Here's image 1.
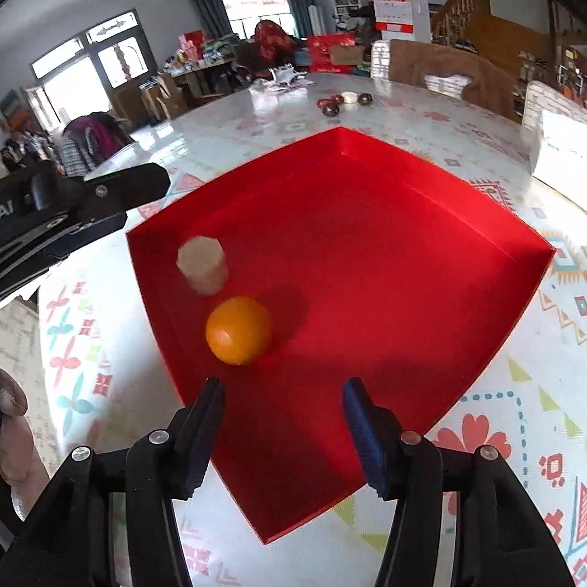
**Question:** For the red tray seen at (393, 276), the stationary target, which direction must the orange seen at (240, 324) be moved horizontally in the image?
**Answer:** right

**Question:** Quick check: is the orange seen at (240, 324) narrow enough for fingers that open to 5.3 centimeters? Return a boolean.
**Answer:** true

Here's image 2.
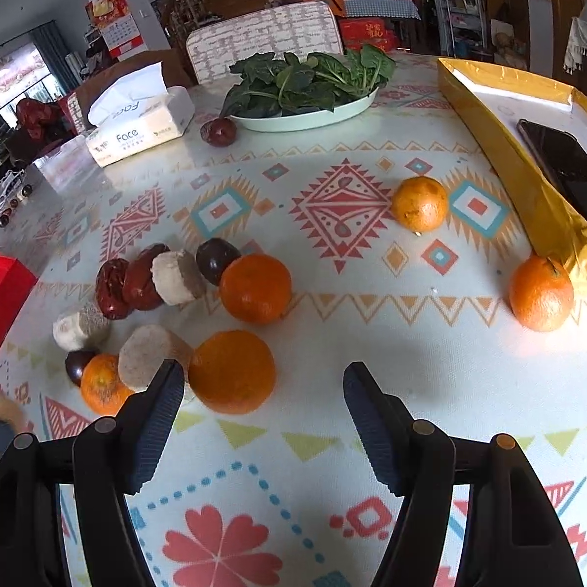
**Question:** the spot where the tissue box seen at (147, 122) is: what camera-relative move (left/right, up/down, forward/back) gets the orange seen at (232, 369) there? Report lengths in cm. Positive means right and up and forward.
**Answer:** -13, +24, +21

